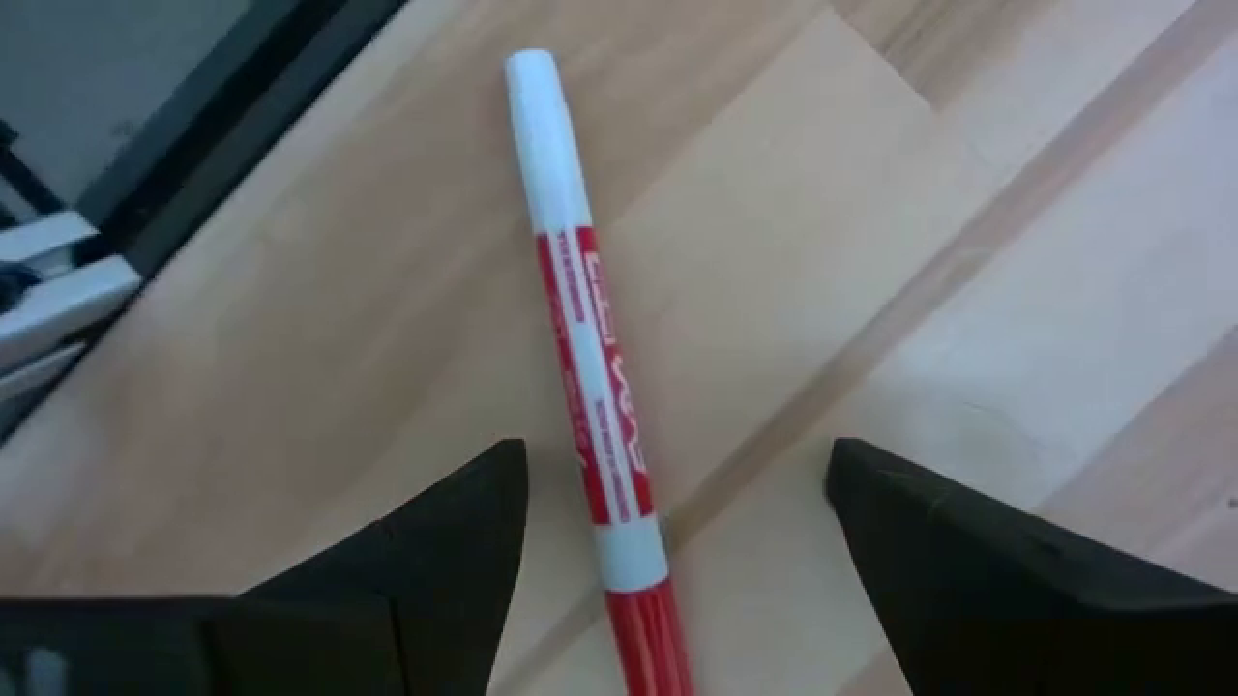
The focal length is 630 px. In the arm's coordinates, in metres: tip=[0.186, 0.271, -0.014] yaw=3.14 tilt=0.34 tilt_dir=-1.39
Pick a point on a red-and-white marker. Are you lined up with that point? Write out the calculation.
Red-and-white marker: pixel (589, 387)
Where the gripper would land: (681, 456)
Error right in the picture ≈ -0.015 m
Error up in the picture ≈ 0.013 m
Picture right, in the arm's axes = (cos(yaw), sin(yaw)) = (cos(3.14), sin(3.14)) = (-1.000, 0.002)
Picture up, in the arm's axes = (-sin(yaw), cos(yaw)) = (-0.002, -1.000)
Move = error right × picture right + error up × picture up = -0.015 × (-1.000, 0.002) + 0.013 × (-0.002, -1.000) = (0.015, -0.013) m
Goal = tip + move = (0.186, 0.271) + (0.015, -0.013) = (0.201, 0.258) m
Distance to move = √(0.015² + (-0.013)²) = 0.01985 m
Lined up (within 0.02 m)? 0.01985 < 0.02, so yes
